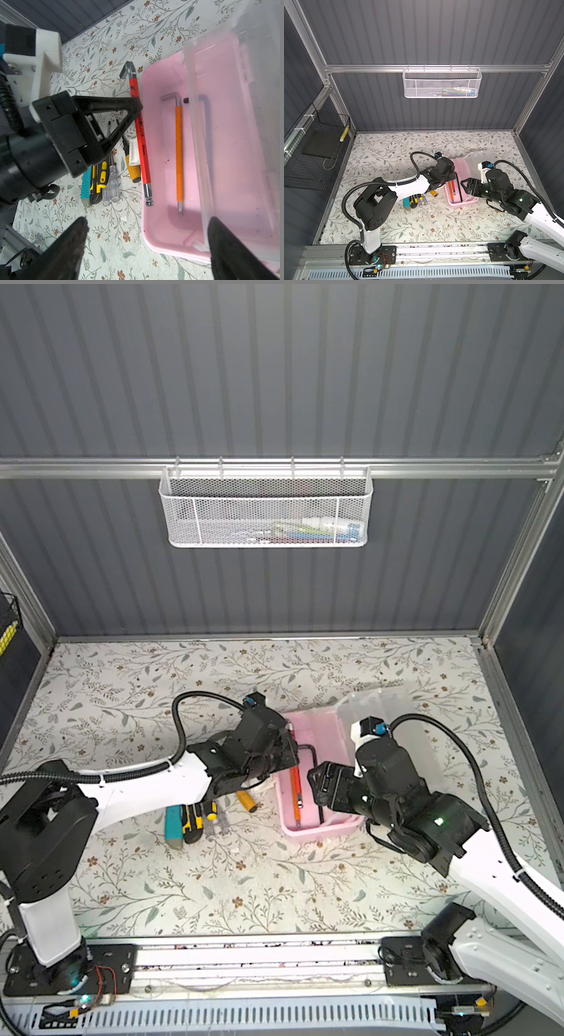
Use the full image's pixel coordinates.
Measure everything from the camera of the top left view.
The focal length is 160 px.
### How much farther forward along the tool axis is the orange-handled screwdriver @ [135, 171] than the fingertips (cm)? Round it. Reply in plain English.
Looks like 18 centimetres.

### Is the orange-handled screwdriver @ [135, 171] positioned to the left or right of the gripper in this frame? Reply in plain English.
For the orange-handled screwdriver @ [135, 171], it's left.

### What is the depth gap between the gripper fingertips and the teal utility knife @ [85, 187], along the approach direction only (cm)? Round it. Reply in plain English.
Around 23 centimetres forward.

